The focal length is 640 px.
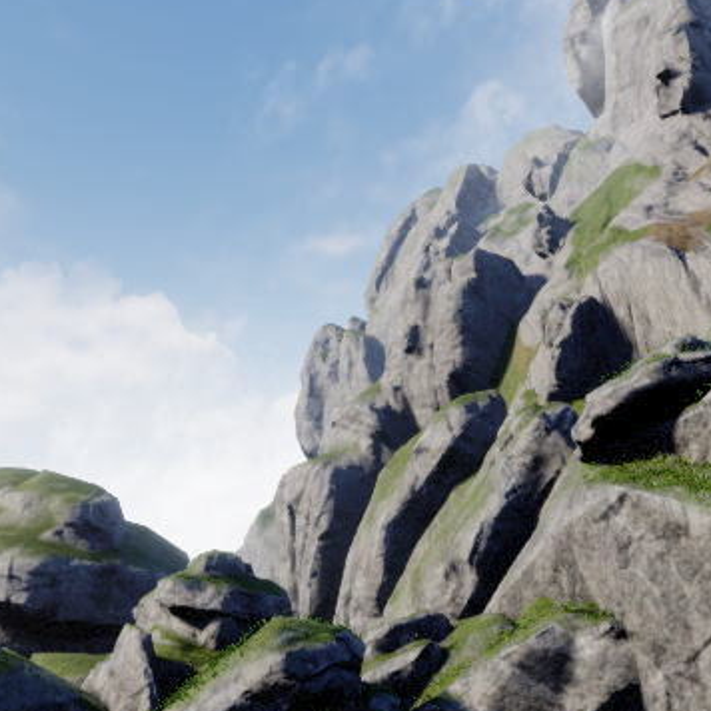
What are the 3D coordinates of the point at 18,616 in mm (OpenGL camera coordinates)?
(-28019, -21220, -52397)

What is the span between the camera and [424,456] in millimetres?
69417

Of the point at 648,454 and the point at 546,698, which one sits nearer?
the point at 546,698

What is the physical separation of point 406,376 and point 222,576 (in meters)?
43.7

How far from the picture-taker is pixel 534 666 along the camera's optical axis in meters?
34.9

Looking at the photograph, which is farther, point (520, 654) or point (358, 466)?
point (358, 466)

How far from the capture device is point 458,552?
47.7 meters

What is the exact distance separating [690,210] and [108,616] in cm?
6599

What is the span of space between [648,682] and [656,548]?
626cm

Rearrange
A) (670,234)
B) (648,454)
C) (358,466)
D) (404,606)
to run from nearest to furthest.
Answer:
(648,454) → (404,606) → (670,234) → (358,466)

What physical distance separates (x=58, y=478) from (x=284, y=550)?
26.2 m

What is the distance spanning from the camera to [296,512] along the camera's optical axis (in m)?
75.2

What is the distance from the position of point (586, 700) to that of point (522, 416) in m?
24.1

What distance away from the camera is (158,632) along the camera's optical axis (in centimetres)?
4143

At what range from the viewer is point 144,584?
191 feet

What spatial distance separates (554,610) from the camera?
3816 centimetres

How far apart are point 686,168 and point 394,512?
52.0m

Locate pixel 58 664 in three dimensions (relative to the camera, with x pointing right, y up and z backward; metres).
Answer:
(-21.78, -22.00, -46.98)

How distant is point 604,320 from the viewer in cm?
6234

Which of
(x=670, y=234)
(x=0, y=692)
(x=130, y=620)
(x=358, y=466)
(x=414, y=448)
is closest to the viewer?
(x=0, y=692)

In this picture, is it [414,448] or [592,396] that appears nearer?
[592,396]

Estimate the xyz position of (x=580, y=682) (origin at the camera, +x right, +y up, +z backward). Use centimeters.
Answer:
(988, -1470, -3462)

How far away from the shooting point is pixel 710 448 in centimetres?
3517
